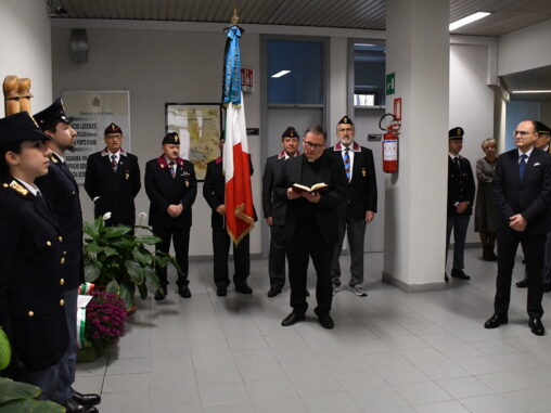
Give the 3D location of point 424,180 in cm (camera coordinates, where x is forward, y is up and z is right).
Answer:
(562, 25, 144)

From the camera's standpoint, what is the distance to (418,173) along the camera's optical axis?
5.60 meters

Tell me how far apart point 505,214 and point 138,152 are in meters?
4.52

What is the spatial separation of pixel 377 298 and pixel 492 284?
1390 millimetres

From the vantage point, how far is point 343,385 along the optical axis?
3411mm

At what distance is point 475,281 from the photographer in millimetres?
6148

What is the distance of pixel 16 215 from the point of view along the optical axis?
6.95 ft

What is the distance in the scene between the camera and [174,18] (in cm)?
706

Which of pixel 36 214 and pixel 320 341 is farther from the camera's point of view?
pixel 320 341

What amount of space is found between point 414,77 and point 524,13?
2173mm

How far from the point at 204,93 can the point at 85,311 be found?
13.7 feet

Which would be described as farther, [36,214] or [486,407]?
[486,407]

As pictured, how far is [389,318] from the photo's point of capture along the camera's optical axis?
15.8ft

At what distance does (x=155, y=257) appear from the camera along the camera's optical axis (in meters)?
4.87

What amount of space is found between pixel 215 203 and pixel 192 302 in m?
0.94

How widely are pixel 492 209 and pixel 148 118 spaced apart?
4403 millimetres

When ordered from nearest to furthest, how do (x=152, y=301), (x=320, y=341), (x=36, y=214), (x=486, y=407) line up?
(x=36, y=214) < (x=486, y=407) < (x=320, y=341) < (x=152, y=301)

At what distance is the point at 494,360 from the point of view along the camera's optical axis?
3.79 metres

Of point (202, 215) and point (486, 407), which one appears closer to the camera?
point (486, 407)

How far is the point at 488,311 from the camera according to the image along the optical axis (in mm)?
4959

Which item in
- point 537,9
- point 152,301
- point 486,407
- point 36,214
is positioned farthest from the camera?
point 537,9

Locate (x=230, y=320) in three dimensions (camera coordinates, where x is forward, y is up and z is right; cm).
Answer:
(479, -93, -36)

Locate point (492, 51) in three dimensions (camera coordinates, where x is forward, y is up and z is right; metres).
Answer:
(7.96, 2.13, 2.99)
